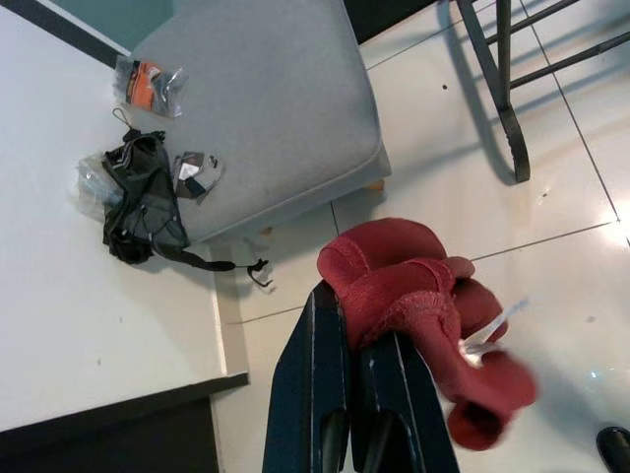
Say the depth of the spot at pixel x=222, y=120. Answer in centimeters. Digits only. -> 80
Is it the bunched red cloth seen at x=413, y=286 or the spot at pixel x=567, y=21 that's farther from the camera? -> spot at pixel x=567, y=21
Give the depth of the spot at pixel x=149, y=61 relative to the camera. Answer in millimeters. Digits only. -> 947
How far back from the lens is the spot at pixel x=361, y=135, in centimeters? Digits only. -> 69
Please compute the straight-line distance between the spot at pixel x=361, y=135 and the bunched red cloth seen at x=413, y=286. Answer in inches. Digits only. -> 25
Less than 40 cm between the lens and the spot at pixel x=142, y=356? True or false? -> False
